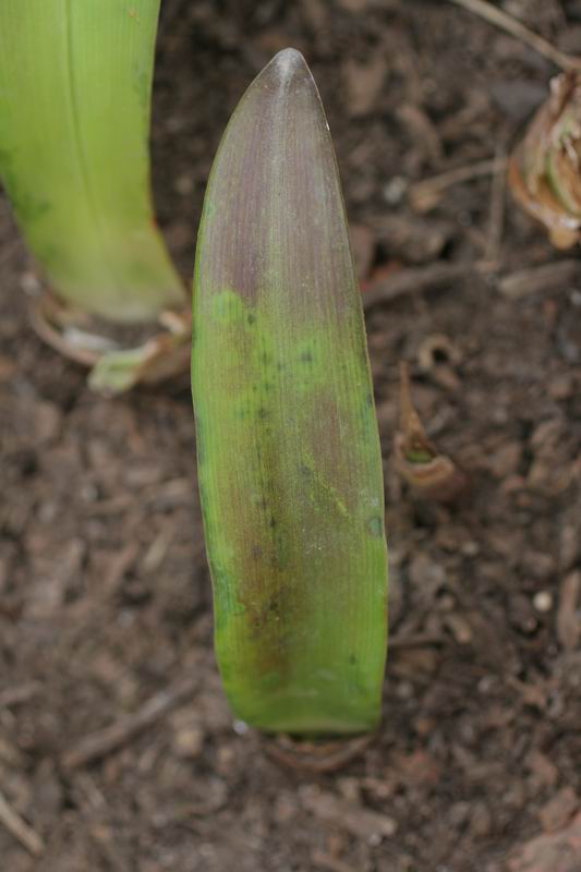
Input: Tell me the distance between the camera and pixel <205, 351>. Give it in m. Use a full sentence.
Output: In this image, the depth of pixel <205, 351> is roughly 0.218 meters.
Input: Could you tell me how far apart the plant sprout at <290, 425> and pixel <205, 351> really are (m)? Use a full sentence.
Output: distance from the plant sprout at <290, 425> to pixel <205, 351> is roughly 0.016 meters
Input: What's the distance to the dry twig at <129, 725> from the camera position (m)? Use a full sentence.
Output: The depth at the dry twig at <129, 725> is 0.294 meters.
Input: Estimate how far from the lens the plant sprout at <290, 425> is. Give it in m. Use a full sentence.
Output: The plant sprout at <290, 425> appears at a camera distance of 0.221 meters.
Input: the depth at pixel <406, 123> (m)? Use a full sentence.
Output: Pixel <406, 123> is at a depth of 0.321 meters.
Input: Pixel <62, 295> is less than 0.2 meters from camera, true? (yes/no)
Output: No.
